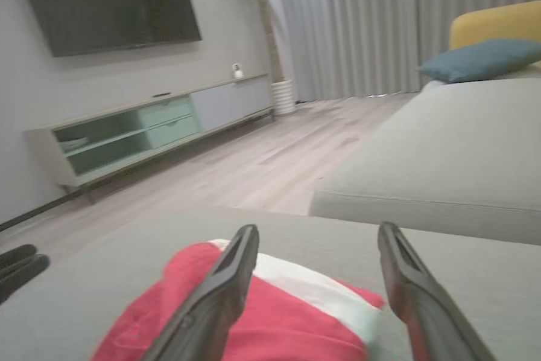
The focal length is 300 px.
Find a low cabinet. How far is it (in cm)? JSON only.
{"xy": [157, 131], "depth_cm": 214.7}
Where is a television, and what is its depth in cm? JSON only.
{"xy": [108, 6], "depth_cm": 199.5}
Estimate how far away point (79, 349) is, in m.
0.28
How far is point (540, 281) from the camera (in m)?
0.25
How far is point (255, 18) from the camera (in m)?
3.25
